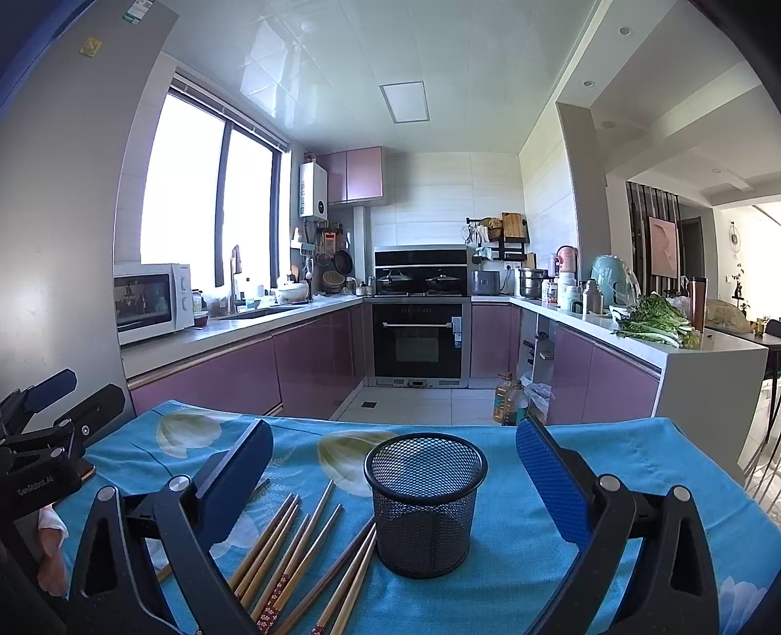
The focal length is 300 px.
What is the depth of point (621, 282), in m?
1.28
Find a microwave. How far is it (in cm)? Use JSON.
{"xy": [153, 296], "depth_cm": 75.1}
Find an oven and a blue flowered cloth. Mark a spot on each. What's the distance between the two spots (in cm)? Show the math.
Oven: at (421, 338), depth ≈ 251.4 cm
Blue flowered cloth: at (513, 567), depth ≈ 17.7 cm
Difference across the image ≈ 23.7 cm
Depth difference = 251.4 − 17.7 = 233.7 cm
Straight-line distance = √(difference across the image² + depth difference²) = √(23.7² + 233.7²) = 234.9 cm
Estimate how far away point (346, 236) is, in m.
2.98
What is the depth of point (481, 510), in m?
0.26
